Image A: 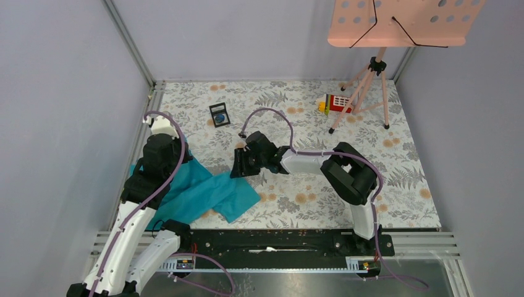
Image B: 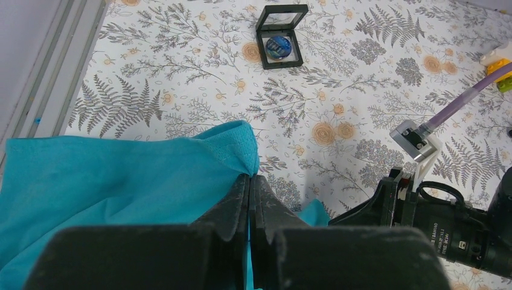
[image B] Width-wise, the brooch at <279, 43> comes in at 4.7cm.
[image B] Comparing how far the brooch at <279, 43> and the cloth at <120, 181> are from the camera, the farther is the brooch.
